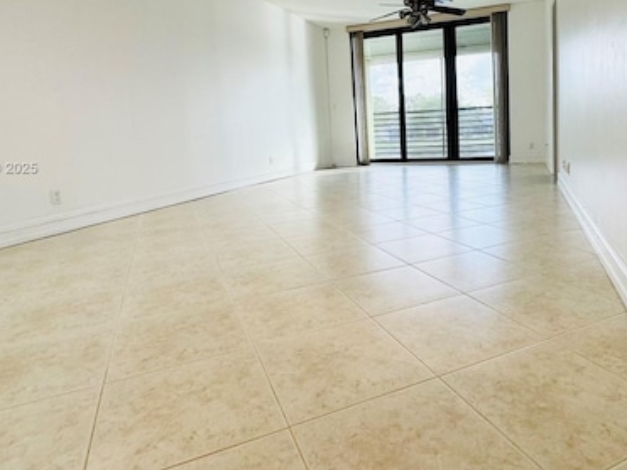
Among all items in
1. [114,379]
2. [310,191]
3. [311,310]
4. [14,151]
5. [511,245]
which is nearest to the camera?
[114,379]

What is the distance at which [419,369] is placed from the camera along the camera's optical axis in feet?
4.41

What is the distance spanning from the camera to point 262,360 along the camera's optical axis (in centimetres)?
150

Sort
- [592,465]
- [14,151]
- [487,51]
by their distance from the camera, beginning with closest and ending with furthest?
1. [592,465]
2. [14,151]
3. [487,51]

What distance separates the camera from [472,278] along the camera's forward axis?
1.99 metres

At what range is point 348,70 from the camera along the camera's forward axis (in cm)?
753

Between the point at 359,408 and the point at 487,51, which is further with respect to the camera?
the point at 487,51

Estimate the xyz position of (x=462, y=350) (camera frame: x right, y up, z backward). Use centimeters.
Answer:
(49, -36, -141)

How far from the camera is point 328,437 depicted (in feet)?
3.70

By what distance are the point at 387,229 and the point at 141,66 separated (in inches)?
114

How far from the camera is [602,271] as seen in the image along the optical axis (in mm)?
1914

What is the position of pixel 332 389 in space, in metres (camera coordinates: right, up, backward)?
(0.07, -0.42, -1.31)

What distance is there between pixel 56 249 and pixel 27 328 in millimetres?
1433

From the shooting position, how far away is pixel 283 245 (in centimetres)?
285

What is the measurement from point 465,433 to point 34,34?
3.87 meters

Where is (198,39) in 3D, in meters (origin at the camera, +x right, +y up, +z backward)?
(-1.29, 2.25, -4.78)

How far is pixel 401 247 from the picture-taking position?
8.49ft

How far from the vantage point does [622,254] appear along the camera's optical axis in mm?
1671

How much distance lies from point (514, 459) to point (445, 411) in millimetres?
201

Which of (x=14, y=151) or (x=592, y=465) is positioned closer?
(x=592, y=465)

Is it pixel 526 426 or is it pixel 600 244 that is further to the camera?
pixel 600 244

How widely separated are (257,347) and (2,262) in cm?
223

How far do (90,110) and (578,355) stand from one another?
3.91m
